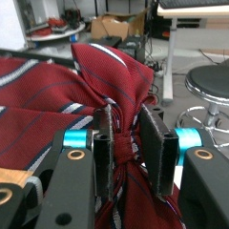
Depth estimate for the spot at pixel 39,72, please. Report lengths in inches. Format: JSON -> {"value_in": 5.6}
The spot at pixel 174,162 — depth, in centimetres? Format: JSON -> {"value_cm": 8.1}
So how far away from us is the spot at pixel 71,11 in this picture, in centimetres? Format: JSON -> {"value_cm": 289.8}
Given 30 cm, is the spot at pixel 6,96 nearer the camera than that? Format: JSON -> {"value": true}
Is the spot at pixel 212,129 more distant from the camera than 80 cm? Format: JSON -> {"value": true}
